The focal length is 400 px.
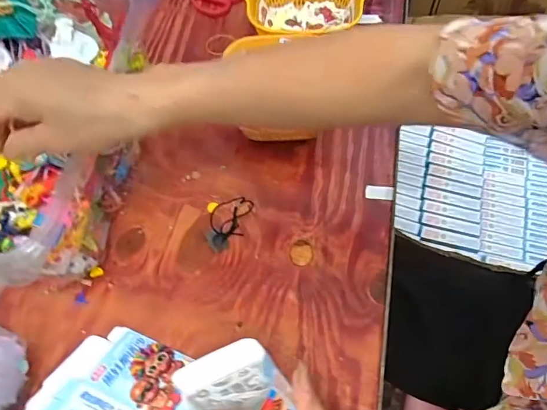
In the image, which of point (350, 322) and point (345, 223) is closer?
point (350, 322)

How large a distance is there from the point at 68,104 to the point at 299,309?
266 mm

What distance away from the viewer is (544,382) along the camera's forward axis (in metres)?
0.271

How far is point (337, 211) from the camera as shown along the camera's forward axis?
1.523 ft

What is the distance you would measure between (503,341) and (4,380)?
0.524 m

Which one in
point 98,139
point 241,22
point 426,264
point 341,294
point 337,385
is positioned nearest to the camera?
point 98,139

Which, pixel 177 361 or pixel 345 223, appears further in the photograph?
pixel 345 223

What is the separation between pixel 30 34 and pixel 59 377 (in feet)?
1.092

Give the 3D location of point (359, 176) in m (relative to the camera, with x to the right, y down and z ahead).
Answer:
(0.102, -0.031, 0.473)

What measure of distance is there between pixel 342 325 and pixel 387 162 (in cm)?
20.5

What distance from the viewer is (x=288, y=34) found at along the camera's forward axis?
1.654ft

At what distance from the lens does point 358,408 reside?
1.162 ft

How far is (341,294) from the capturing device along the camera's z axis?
409 mm

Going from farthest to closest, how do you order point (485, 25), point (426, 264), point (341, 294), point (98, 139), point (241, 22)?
point (241, 22) > point (426, 264) > point (341, 294) > point (98, 139) > point (485, 25)

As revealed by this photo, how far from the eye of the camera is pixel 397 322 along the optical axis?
0.500 m

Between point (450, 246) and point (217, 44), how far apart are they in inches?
17.75

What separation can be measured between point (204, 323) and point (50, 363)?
154 millimetres

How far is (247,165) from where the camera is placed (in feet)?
1.639

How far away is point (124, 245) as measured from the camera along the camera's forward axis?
45.8 cm

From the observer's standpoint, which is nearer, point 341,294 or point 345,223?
point 341,294

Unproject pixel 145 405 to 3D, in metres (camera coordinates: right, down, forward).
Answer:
(-0.113, 0.179, 0.349)

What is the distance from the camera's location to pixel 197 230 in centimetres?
45.6

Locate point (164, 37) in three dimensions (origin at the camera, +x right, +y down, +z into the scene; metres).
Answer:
(-0.159, -0.243, 0.638)
